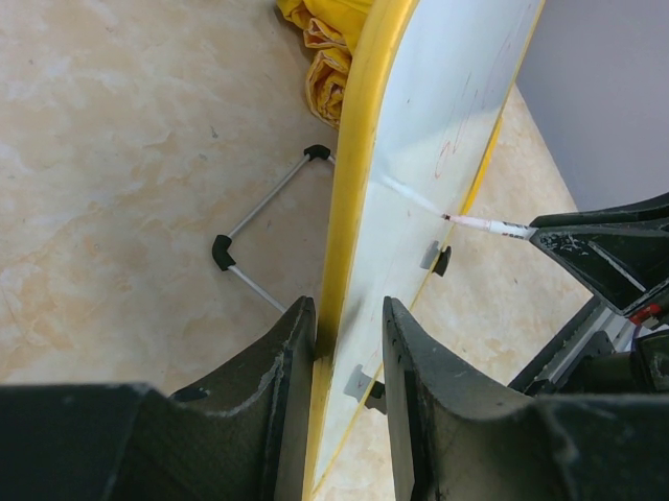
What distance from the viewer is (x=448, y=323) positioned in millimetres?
439

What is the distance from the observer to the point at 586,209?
78.5cm

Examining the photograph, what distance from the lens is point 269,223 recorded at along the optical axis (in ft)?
1.155

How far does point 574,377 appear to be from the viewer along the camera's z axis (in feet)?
1.731

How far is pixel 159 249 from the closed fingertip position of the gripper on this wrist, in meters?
0.186

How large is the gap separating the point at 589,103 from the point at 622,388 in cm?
48.5

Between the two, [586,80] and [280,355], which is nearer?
[280,355]

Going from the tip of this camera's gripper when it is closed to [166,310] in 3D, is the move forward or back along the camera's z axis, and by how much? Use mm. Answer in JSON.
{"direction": "forward", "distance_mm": 134}

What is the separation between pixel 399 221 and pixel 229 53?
0.295m

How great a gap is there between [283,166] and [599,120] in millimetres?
621

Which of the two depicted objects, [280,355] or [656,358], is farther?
[656,358]

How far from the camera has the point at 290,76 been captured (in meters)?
0.421

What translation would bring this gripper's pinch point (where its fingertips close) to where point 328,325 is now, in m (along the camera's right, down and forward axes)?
(-0.006, 0.002, -0.021)

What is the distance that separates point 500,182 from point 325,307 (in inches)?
21.15

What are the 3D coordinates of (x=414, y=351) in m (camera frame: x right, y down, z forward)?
(0.017, 0.021, 0.096)

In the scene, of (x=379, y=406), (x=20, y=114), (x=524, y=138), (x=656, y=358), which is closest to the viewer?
(x=20, y=114)

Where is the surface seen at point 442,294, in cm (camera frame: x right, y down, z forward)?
(10.8, 4.4, 44.8)

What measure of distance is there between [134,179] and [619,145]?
74.6 cm

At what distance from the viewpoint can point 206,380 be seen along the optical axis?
0.083m

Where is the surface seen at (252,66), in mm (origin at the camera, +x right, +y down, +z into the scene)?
(-72, -161, 396)

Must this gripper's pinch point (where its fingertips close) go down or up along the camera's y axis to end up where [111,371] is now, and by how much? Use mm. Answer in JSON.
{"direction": "down", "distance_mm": 48}

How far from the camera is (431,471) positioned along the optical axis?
0.061m

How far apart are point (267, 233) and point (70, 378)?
160 millimetres

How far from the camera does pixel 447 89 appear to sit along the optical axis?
145 millimetres

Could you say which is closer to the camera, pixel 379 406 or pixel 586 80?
pixel 379 406

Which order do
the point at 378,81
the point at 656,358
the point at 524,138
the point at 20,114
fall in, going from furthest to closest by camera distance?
1. the point at 524,138
2. the point at 656,358
3. the point at 20,114
4. the point at 378,81

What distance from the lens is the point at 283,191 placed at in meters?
0.371
